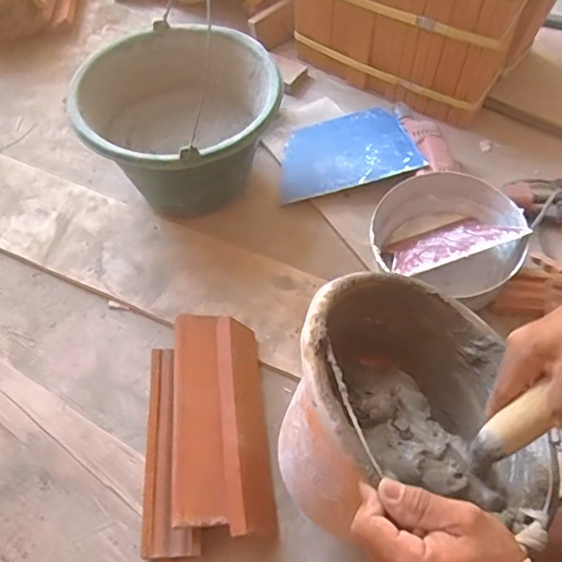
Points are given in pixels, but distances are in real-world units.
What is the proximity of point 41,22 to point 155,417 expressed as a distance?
808mm

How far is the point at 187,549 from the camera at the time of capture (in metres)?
0.545

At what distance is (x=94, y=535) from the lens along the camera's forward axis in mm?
569

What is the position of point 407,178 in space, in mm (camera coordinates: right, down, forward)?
(179, -144, 748)

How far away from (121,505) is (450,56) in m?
0.749

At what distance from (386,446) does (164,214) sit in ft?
1.585

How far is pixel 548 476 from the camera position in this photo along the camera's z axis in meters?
0.440

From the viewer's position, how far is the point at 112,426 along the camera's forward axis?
62.7 cm

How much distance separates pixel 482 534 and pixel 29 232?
0.697 metres

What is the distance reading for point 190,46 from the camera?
763 mm

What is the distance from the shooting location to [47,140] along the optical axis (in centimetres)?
88.6

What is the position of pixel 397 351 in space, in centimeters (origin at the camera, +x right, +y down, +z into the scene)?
(12.4, 7.5, 56.5)

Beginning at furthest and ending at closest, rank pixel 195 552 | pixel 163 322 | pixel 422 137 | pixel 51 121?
pixel 51 121 → pixel 422 137 → pixel 163 322 → pixel 195 552

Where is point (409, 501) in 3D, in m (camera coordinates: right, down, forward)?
(0.087, 0.148, 0.356)

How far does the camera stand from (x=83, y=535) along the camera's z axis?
569 millimetres

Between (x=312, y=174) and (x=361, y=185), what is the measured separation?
0.082m

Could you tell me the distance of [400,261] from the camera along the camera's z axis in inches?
26.76

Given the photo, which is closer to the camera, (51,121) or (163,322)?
(163,322)

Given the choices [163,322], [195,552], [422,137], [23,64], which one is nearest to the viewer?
[195,552]

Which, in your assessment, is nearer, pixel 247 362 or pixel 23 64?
pixel 247 362

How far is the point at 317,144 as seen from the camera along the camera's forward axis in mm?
840

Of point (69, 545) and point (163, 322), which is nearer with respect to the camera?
point (69, 545)

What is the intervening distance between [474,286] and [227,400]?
35.0cm
